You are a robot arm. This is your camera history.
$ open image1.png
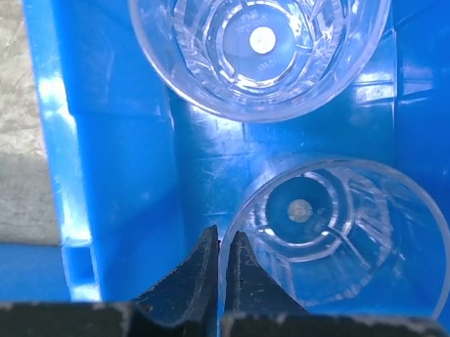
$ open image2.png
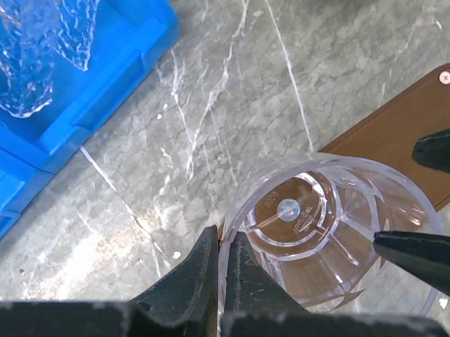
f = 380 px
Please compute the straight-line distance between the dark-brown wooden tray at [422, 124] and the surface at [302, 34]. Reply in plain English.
Straight-line distance, the dark-brown wooden tray at [422, 124] to the surface at [302, 34]: 136 mm.
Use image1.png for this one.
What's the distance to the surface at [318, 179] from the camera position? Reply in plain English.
The distance from the camera to the surface at [318, 179] comes out to 207 mm.
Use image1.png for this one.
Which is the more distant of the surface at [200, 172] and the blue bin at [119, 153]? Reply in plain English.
Of the two, the surface at [200, 172] and the blue bin at [119, 153], the farther is the surface at [200, 172].
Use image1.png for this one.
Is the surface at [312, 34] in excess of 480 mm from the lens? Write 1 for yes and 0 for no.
0
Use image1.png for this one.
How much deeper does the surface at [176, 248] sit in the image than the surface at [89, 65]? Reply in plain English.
The additional distance from the camera to the surface at [176, 248], beyond the surface at [89, 65], is 84 mm.
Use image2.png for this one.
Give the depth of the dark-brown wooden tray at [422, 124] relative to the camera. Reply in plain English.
The dark-brown wooden tray at [422, 124] has a depth from the camera of 325 mm.
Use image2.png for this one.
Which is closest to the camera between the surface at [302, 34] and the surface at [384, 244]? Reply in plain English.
Between the surface at [384, 244] and the surface at [302, 34], the nearer to the camera turns out to be the surface at [384, 244].
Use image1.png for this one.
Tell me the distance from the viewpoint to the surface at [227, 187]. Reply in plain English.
As far as I can tell, the surface at [227, 187] is 225 mm from the camera.
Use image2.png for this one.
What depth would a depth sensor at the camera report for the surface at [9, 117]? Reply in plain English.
From the lens, the surface at [9, 117] is about 280 mm away.
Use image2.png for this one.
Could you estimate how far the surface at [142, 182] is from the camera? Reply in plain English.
Along the camera's viewing axis, the surface at [142, 182] is 335 mm out.
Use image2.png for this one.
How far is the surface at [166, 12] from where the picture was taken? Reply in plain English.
The surface at [166, 12] appears at a camera distance of 291 mm.
